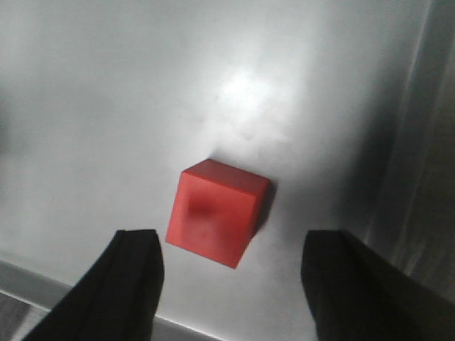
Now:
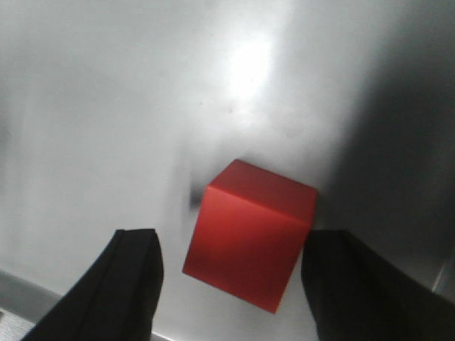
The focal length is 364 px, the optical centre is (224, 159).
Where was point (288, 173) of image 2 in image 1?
[247, 167]
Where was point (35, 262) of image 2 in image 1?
[41, 255]
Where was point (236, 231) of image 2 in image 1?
[204, 207]
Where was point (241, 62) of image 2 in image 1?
[208, 84]
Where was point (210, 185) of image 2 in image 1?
[184, 172]
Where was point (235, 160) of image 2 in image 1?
[207, 159]
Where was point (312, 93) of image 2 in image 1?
[261, 106]
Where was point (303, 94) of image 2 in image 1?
[255, 106]
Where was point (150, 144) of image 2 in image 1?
[140, 149]
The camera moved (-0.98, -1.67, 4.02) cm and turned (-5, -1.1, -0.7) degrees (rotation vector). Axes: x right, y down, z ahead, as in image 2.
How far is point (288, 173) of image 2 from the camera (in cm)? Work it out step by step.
Same point in image 1: (247, 167)
Lens distortion: small
Without the rotation = (247, 167) rotated by (5, 1.1, 0.7) degrees = (254, 136)
Disparity in y = 136 - 173 = -37 px
Pixels from centre = 136 - 159 = -23 px
Depth = (focal length * move down - pixels from centre * move ahead) / disparity = (364 * (-1.67) - (-23) * 4.02) / (-37) = (-607.88 - (-92.46)) / (-37) = -515.42 / (-37) = 13.9 cm
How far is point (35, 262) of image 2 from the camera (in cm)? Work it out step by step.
Same point in image 1: (41, 255)
Lens distortion: small
Without the rotation = (41, 255) rotated by (5, 1.1, 0.7) degrees = (52, 219)
Disparity in y = 219 - 262 = -43 px
Pixels from centre = 219 - 159 = 60 px
Depth = (focal length * move down - pixels from centre * move ahead) / disparity = (364 * (-1.67) - 60 * 4.02) / (-43) = (-607.88 - 241.2) / (-43) = -849.08 / (-43) = 19.7 cm
